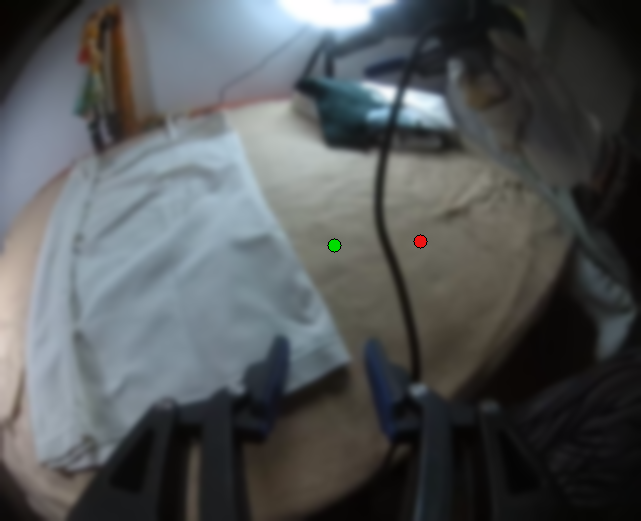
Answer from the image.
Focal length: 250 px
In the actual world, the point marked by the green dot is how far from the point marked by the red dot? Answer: I'd say 3.1 inches.
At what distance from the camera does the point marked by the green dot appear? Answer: Depth: 7.6 inches.
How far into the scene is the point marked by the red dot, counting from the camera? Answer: I'd estimate 8.1 inches.
